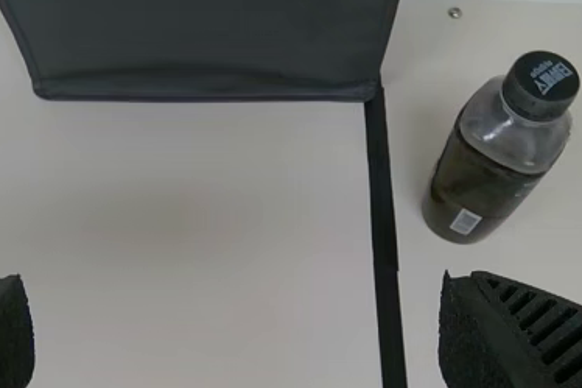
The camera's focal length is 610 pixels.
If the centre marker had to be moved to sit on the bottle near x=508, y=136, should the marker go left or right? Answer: right
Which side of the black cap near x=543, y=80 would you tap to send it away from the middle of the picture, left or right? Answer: left
